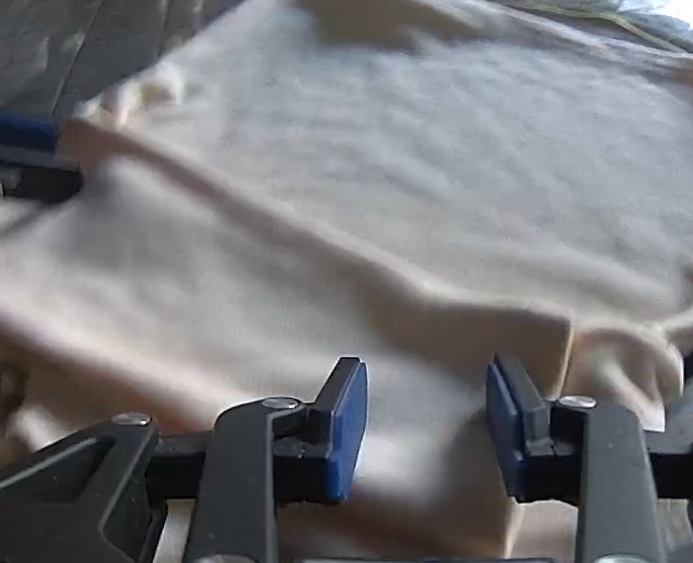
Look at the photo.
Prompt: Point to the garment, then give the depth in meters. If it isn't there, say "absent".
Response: (425, 163), 0.266 m

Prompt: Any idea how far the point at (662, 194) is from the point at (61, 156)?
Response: 0.236 m

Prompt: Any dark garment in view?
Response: no

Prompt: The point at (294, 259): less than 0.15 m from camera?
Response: no

